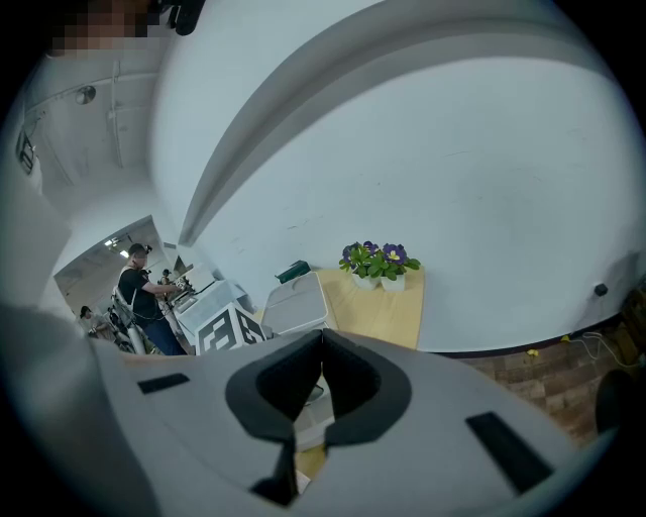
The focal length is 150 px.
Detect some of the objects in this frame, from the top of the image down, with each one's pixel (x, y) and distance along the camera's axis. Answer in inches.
- purple potted flower: [356, 259], 17.3 in
- purple potted flower: [390, 264], 14.0 in
- dark green object: [299, 268], 27.5 in
- clear plastic container: [299, 304], 16.2 in

